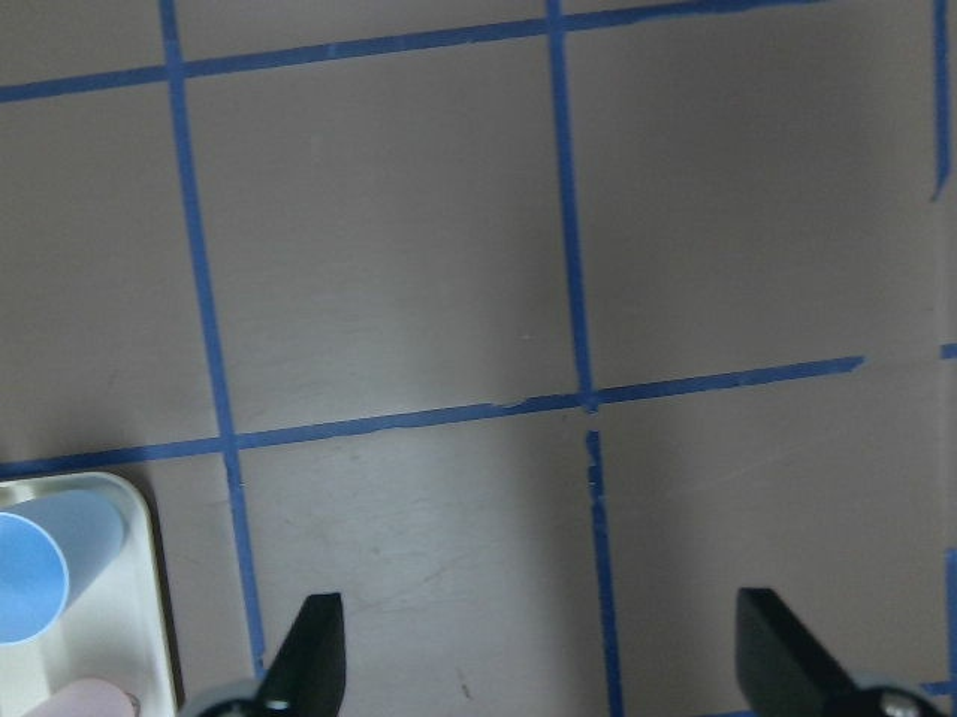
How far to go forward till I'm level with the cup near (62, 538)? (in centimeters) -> Looks like 21.8 cm.
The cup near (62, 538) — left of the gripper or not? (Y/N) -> Y
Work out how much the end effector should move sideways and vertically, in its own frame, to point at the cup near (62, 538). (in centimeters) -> It's 24.9 cm to the left and 6.7 cm down.
